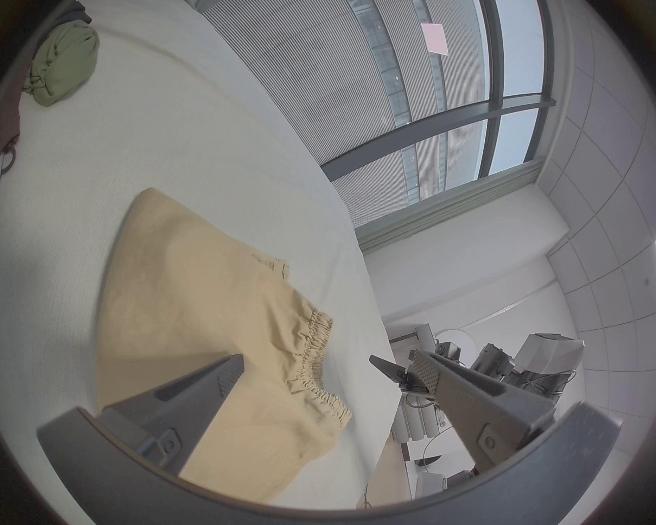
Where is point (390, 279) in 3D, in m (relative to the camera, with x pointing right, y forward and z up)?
(0.714, 2.007, -0.192)

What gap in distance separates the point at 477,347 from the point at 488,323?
35.1 cm

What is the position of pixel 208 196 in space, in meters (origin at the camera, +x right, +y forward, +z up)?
(-0.142, 0.187, 0.080)

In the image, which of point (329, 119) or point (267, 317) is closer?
point (267, 317)

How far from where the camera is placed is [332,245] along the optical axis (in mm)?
613

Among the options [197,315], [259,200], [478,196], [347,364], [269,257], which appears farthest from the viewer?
[478,196]

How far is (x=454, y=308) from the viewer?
7.075 ft

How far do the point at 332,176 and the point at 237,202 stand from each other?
1233 mm

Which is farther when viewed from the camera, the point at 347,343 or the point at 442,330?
the point at 442,330

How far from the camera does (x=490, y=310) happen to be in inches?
77.06

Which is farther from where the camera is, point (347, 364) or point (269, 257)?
point (347, 364)

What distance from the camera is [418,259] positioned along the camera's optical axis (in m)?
1.94

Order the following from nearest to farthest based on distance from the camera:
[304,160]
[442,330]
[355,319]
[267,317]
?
[267,317]
[355,319]
[304,160]
[442,330]

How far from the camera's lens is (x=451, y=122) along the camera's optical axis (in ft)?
3.30

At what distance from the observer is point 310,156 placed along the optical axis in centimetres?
102.3

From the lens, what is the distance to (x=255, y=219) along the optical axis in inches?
10.38

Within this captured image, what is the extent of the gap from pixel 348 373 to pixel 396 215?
1681 millimetres

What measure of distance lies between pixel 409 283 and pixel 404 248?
408 millimetres

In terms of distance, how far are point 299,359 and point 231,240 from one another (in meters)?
0.14

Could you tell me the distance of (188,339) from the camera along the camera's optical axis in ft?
0.29

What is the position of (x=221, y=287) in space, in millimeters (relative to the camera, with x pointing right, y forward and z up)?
(-82, 129, -19)

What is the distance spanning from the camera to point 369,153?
122.1 cm

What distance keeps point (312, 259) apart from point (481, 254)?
2154 mm
